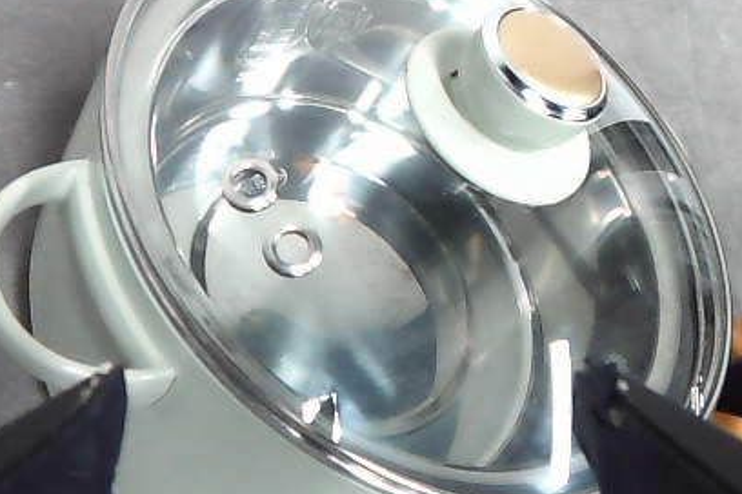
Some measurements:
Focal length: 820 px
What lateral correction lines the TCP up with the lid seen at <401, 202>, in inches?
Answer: 1.0 in right.
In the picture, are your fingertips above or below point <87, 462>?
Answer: Above.
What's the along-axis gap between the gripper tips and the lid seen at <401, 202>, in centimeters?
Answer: 27.2 cm.
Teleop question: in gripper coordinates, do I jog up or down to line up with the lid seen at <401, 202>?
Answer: Down.
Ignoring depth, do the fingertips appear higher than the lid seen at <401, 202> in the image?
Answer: No.
